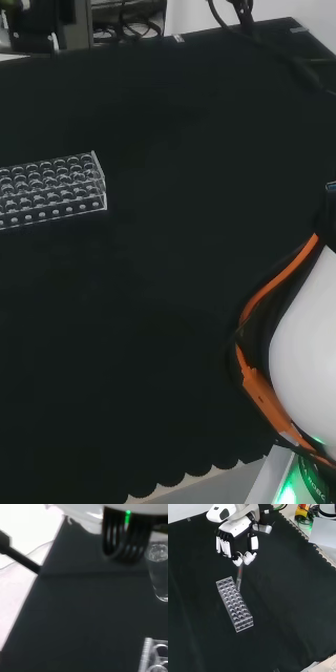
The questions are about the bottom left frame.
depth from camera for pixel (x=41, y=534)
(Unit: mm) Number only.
1934

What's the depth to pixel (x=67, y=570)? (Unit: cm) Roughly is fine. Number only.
62

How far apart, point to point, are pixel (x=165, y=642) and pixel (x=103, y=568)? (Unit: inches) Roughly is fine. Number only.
8

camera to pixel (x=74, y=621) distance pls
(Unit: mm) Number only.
531

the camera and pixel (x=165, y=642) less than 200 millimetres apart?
No.

